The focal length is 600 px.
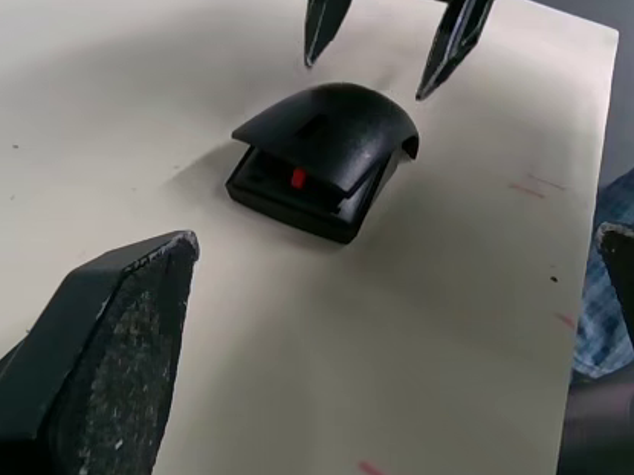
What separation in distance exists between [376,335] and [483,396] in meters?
0.039

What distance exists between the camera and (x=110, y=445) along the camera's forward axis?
7.1cm

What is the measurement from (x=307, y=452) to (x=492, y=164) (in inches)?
8.28

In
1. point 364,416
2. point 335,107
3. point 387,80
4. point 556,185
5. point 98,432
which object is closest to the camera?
point 98,432

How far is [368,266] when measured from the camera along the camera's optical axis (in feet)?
0.769

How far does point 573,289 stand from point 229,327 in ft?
0.480

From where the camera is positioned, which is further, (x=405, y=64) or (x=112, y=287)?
(x=405, y=64)

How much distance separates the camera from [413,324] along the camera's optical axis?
21.3 cm

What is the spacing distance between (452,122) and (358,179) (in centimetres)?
14.0

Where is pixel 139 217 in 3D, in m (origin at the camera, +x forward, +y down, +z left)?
(0.230, -0.008, 0.066)

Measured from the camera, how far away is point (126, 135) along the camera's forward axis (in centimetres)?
27.4

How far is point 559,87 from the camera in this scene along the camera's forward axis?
44.8 cm

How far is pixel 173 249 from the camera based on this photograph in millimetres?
94

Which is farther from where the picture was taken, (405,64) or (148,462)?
(405,64)

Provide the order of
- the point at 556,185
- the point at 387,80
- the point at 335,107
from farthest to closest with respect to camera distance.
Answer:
1. the point at 387,80
2. the point at 556,185
3. the point at 335,107

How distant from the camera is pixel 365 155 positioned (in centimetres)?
25.1

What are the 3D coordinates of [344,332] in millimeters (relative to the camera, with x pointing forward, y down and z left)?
(204, 31, -10)

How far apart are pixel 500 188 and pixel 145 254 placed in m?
0.250

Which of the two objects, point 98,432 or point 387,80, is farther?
point 387,80

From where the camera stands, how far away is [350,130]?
0.840 feet

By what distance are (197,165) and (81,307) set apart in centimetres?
20.0

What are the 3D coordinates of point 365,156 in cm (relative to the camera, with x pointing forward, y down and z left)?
(25.0, -3.4, -2.1)

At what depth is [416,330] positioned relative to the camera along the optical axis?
211 mm
